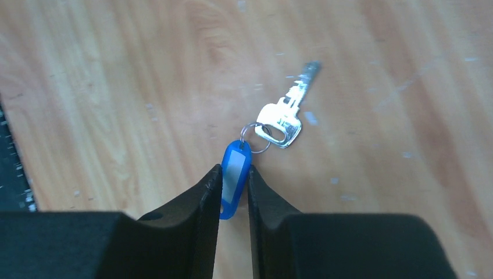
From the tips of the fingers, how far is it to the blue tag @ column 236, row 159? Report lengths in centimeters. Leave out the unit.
1.1
